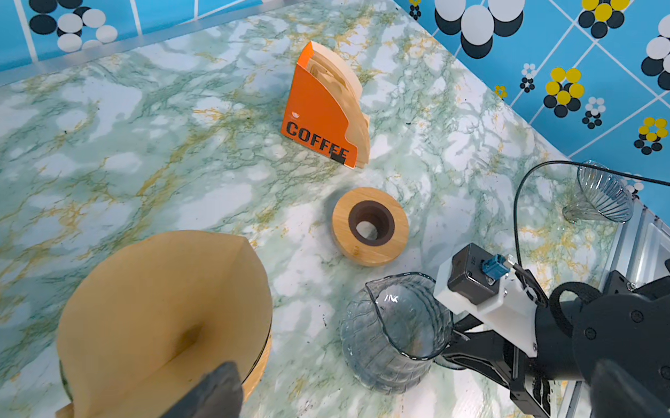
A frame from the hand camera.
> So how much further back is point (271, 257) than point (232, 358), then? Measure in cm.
20.9
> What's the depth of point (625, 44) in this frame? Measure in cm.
51.4
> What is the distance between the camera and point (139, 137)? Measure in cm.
47.8
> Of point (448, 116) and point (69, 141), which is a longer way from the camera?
point (448, 116)
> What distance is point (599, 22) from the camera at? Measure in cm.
52.8
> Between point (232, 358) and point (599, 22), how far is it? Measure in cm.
71.3
